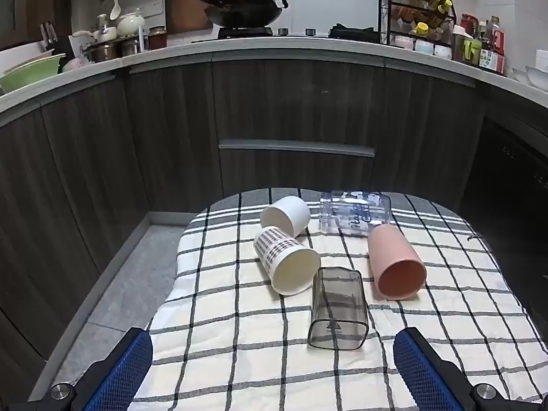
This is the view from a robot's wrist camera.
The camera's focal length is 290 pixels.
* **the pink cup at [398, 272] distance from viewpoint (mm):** 401
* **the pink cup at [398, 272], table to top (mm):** 71
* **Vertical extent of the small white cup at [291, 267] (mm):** 68
